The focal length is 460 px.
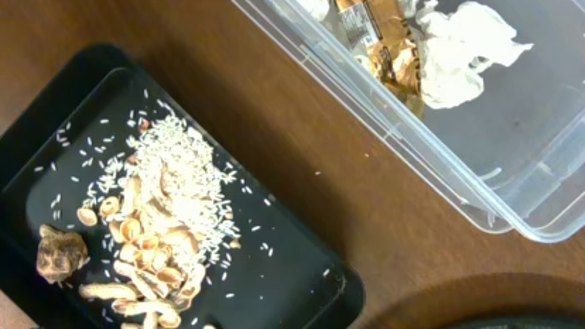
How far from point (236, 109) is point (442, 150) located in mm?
166

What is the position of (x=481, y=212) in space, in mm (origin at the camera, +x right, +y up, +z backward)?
(145, -37, -353)

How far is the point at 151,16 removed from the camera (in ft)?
1.16

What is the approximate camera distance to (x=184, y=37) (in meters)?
0.35

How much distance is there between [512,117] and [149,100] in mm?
277

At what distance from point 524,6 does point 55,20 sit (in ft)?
1.18

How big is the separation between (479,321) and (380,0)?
24.8 cm

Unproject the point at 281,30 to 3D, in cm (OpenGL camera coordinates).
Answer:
(-0.8, 10.1, -35.3)

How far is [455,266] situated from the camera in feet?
1.17

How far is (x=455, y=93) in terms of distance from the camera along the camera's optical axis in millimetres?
333

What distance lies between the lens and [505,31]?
1.095ft

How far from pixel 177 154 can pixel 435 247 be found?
213mm

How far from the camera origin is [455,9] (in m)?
0.35

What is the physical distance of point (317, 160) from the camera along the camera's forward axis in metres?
0.36

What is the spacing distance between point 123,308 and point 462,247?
0.27 m

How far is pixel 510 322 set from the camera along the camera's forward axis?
1.145 ft

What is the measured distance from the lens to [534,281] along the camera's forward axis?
357 millimetres

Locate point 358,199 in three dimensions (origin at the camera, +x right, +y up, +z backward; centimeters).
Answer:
(5.1, -2.8, -35.6)
